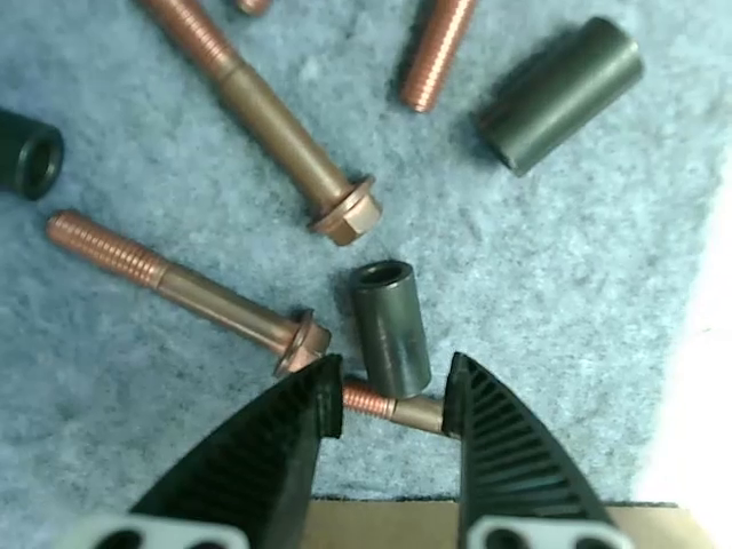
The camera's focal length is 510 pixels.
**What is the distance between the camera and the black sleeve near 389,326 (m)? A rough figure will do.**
0.13 metres.

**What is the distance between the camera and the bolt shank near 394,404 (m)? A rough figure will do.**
0.15 metres.

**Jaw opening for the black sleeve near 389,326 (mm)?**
17 millimetres.

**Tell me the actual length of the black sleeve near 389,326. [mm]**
38 millimetres.

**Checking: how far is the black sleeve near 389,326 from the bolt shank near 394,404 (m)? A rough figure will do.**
0.03 metres.

